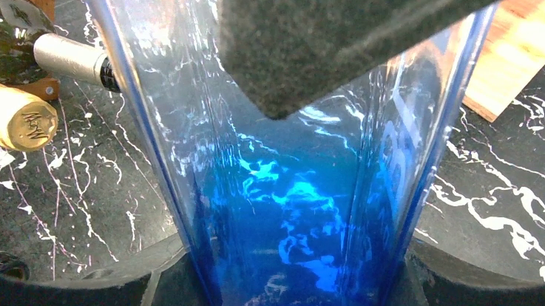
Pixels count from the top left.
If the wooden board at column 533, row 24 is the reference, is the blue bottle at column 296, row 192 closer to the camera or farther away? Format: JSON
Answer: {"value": "closer"}
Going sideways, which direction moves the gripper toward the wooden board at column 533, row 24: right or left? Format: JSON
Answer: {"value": "right"}
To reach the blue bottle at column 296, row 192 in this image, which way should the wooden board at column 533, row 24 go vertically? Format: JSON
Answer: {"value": "down"}
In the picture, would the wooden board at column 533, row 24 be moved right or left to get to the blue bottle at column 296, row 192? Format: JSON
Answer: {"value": "left"}
